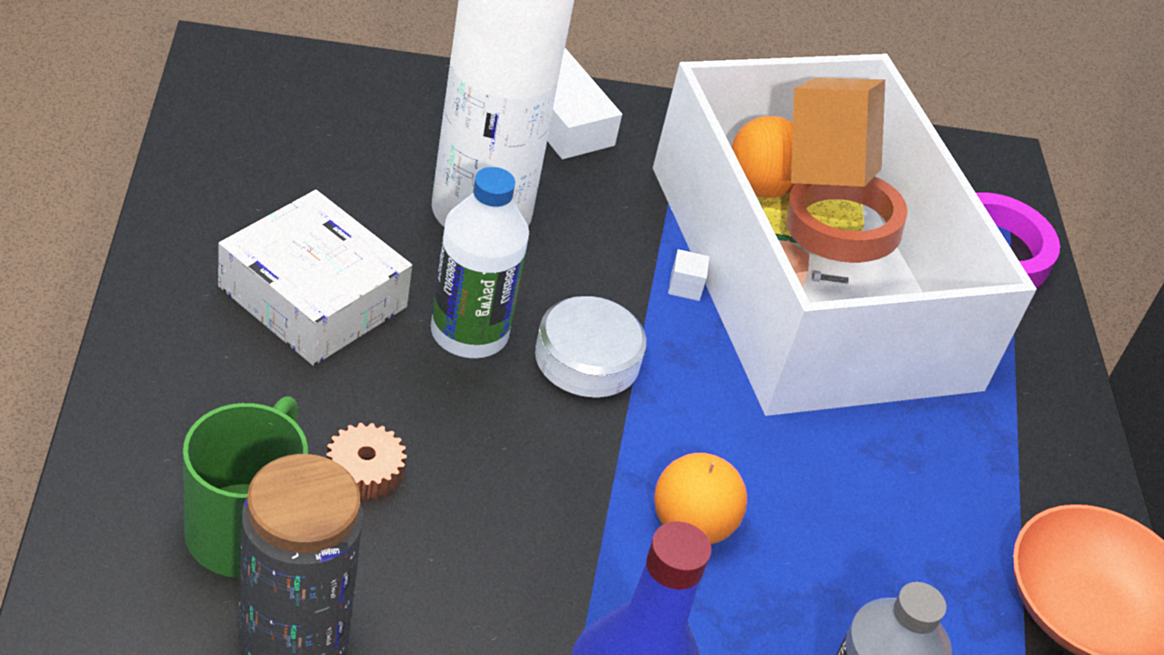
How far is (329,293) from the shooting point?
1260 millimetres

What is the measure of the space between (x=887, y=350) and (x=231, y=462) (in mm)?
511

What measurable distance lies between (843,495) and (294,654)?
449 millimetres

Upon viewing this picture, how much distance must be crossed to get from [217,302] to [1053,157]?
1797mm

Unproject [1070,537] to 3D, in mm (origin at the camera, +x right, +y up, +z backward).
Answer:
(372, -159, -1255)

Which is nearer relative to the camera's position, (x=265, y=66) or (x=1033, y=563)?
(x=1033, y=563)

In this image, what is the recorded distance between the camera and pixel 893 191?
140.9 centimetres

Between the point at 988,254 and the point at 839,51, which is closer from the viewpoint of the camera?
the point at 988,254

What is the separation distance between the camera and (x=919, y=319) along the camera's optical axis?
1.277m

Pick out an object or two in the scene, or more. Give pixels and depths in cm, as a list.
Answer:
- mug (231, 468): 116.1 cm

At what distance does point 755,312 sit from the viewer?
1316 millimetres

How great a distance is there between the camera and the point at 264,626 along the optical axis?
3.401ft

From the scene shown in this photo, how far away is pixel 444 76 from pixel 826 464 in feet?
1.759

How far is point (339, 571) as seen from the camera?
100.7cm

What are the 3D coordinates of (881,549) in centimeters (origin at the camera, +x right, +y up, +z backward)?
(22.5, -16.7, -123.8)

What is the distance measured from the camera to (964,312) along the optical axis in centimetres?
128.7

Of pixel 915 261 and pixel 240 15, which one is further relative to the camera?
pixel 240 15

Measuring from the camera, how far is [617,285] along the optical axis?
1391 mm
